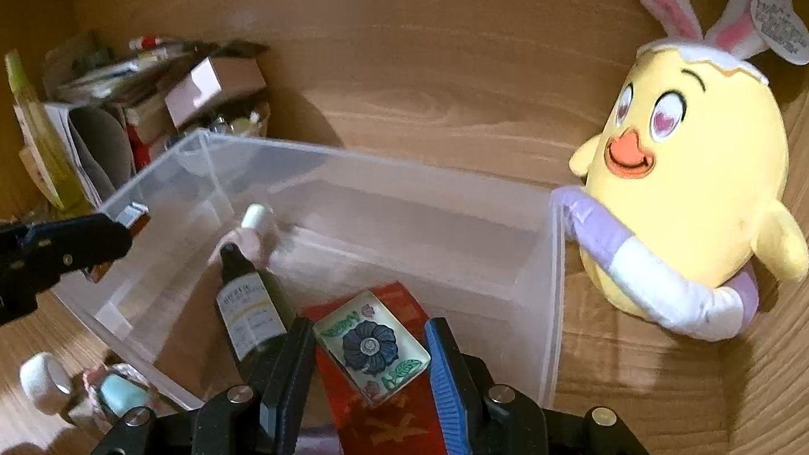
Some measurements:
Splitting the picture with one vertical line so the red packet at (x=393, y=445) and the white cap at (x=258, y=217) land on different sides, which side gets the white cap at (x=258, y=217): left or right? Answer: left
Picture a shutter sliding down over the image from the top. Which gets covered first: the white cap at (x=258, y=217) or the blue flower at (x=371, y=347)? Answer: the white cap
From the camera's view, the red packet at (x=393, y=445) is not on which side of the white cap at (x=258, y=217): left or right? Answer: left
